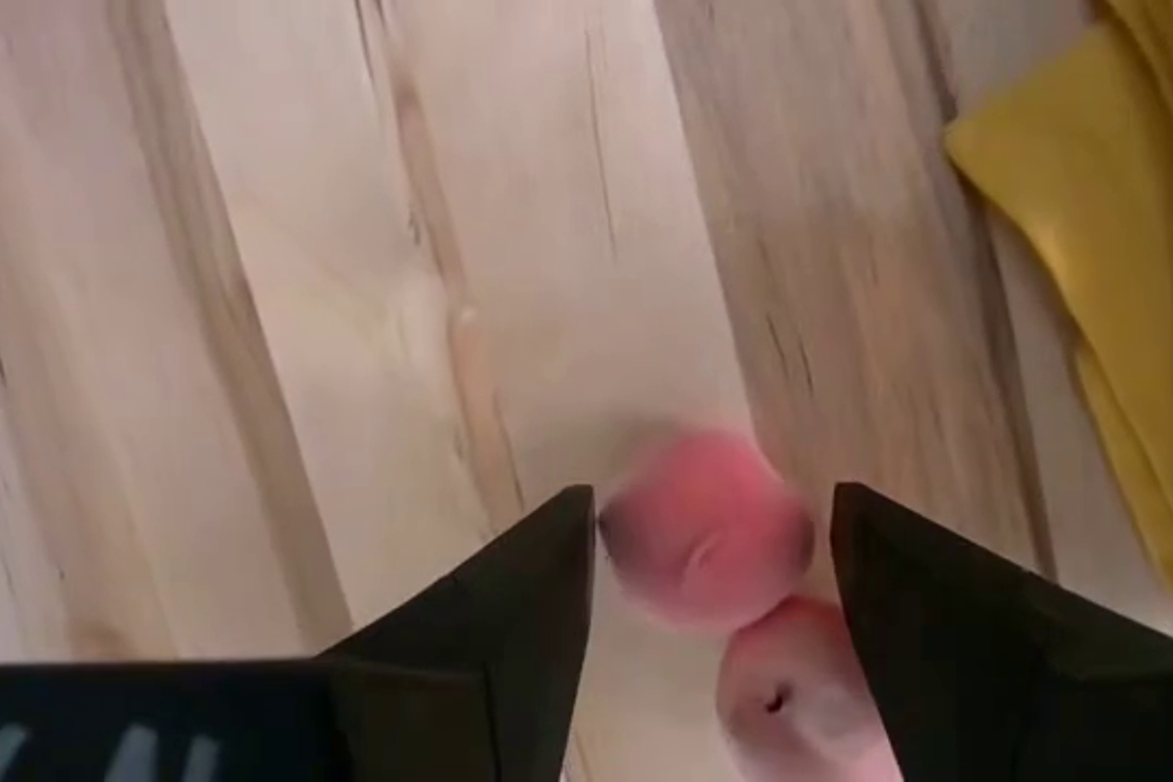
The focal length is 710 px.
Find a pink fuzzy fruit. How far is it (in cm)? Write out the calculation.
Location: (702, 524)
Endpoints: (646, 466), (766, 611)
Apparent size = √((766 - 646)² + (611 - 466)²) = 188 px
Real size ≈ 3.1 cm
Depth = focal length · real size / apparent size = 710 · 3.1 / 188 = 11.7 cm
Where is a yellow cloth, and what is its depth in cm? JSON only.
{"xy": [1080, 150], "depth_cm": 10.0}
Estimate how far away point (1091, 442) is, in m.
0.115
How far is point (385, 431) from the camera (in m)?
0.136
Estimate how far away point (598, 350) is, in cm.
12.6
